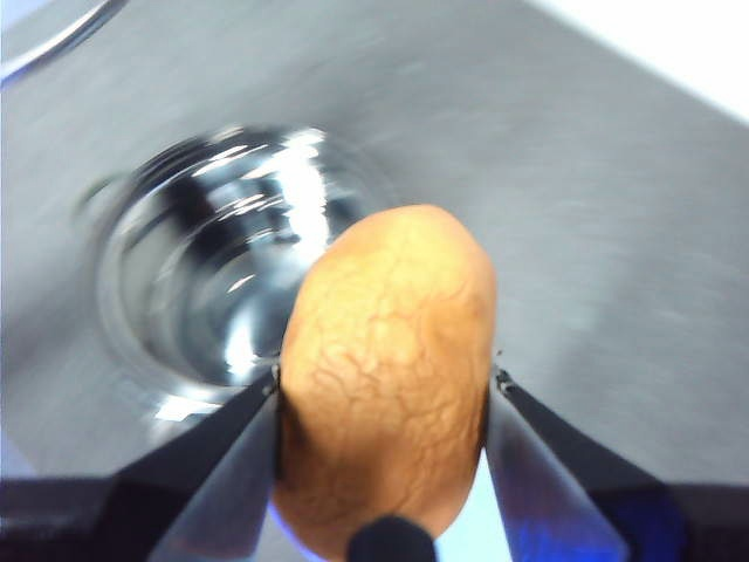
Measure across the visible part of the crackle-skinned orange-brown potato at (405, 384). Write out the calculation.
Physical span ≈ 4.5 cm
Opposite edges: (281, 373), (485, 392)
Span in pixels = √((485 − 281)² + (392 − 373)²) = 205 px
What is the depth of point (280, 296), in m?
0.502
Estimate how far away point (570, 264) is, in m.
0.553
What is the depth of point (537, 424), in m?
0.100
